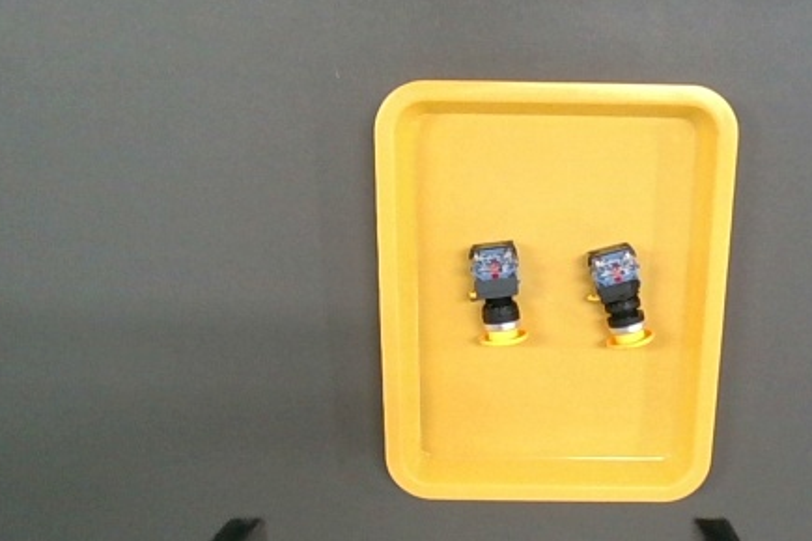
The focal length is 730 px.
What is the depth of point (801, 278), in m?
0.58
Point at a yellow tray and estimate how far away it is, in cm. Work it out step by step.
Location: (564, 170)
Edge pixels: (552, 499), (556, 85)
Size in the image = √((556 − 552)² + (499 − 85)²) = 414 px
Actual size ≈ 33.2 cm
Distance from the camera = focal length × actual size ÷ size in the image = 730 × 33.2 ÷ 414 = 58.5 cm
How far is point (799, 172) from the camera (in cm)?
56.0
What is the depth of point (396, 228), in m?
0.54
